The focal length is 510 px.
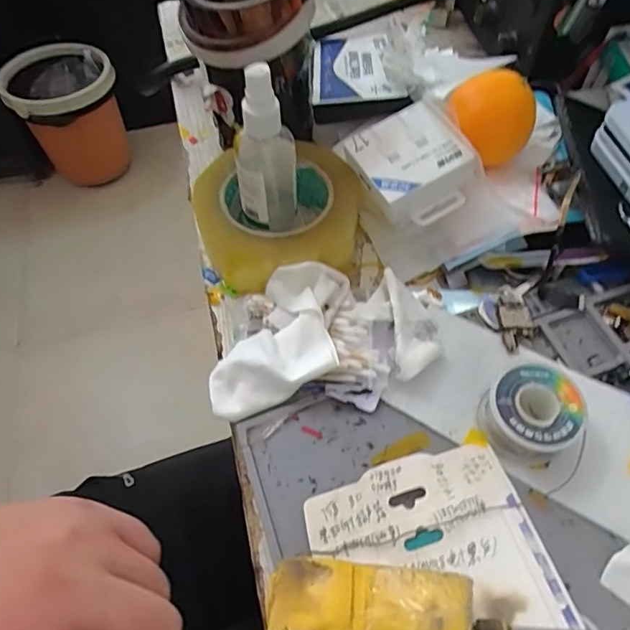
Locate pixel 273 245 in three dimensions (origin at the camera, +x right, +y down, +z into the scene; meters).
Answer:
(-0.028, -0.046, 0.343)

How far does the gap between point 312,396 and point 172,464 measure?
321 mm

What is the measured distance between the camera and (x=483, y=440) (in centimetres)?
29.6

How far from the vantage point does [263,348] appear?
320 mm

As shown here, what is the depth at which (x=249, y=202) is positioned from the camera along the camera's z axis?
1.142 ft

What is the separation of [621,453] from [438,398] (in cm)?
11.0

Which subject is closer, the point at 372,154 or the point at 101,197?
the point at 372,154

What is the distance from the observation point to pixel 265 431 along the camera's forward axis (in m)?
0.31

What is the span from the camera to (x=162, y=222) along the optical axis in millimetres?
1284

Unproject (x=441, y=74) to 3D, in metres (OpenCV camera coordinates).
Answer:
(0.110, -0.207, 0.438)

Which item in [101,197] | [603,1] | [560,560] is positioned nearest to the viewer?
[560,560]

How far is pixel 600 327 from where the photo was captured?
344mm

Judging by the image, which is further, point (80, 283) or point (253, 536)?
point (80, 283)

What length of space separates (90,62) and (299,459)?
4.459 feet

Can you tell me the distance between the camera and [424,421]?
0.31 metres

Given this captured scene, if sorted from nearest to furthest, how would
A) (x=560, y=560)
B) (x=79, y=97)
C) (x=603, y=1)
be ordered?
(x=560, y=560) → (x=603, y=1) → (x=79, y=97)

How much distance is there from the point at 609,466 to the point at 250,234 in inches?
10.49

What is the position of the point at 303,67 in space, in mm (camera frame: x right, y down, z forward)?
(-8, -184, 380)

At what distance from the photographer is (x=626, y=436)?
0.30 meters

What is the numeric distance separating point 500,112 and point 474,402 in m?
0.22

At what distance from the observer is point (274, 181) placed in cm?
35.6

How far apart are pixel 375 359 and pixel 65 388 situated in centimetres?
117.2

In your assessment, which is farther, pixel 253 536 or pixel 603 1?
pixel 603 1
